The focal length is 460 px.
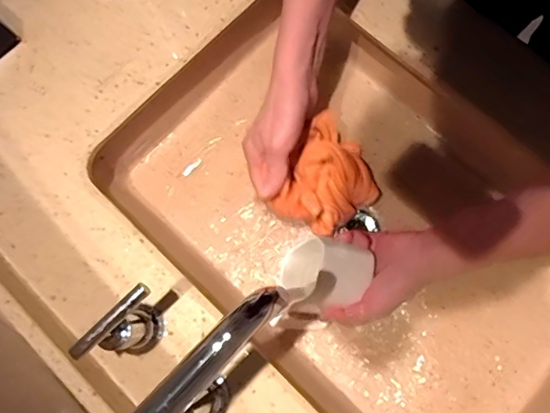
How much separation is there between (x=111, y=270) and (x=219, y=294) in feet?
0.496

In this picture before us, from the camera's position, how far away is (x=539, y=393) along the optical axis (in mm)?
530

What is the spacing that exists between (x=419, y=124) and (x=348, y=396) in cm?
36.4

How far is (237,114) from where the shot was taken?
664 millimetres

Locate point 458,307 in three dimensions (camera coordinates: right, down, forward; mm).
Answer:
(232, 126, 568)

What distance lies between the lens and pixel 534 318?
54.8 centimetres

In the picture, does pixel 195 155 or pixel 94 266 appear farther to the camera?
pixel 195 155

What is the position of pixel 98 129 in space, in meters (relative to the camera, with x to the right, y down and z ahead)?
(-0.203, -0.091, 0.560)

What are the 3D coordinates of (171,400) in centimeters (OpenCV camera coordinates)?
(-5.7, 10.9, 27.6)

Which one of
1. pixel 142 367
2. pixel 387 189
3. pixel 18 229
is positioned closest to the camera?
pixel 142 367

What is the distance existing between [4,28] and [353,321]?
0.533 metres

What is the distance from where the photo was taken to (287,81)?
45.5cm

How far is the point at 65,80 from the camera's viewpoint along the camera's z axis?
22.58 inches

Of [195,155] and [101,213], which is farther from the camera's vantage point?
[195,155]

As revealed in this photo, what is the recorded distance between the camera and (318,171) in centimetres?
54.2

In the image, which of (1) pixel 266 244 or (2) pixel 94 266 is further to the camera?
(1) pixel 266 244

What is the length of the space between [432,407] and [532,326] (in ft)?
0.516

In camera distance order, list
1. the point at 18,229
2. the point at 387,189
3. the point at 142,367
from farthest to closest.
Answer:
the point at 387,189
the point at 18,229
the point at 142,367

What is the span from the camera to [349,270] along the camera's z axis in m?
0.498

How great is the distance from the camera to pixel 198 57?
0.579m

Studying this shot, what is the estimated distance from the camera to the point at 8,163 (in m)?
0.561

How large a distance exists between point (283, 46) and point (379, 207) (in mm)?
261

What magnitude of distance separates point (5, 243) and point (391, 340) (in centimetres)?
45.5
